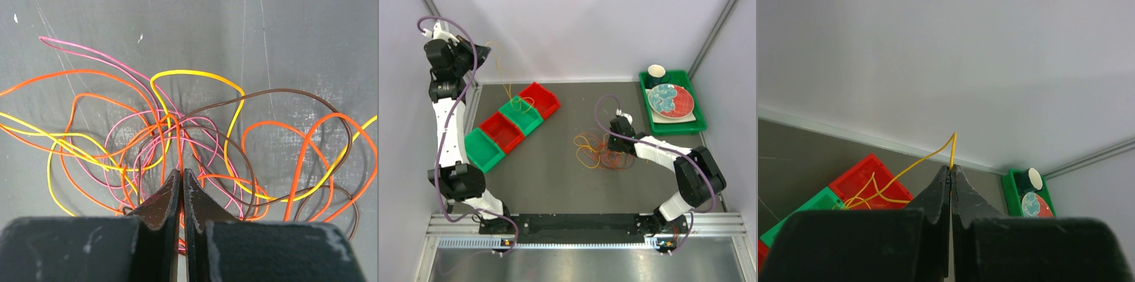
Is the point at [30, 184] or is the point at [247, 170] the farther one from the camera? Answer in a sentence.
My answer is the point at [30, 184].
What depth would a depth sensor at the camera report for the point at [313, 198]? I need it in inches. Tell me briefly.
6.5 in or so.
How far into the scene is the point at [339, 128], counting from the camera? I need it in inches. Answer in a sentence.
The camera is 6.0 in from the point at [339, 128].
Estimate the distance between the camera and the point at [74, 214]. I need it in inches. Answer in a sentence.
The point at [74, 214] sits about 8.9 in away.
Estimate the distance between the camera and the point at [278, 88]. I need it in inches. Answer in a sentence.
I'd estimate 6.1 in.
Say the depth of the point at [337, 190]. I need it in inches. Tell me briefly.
Roughly 6.3 in from the viewpoint.
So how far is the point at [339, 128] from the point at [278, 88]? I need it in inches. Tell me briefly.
Around 1.9 in.
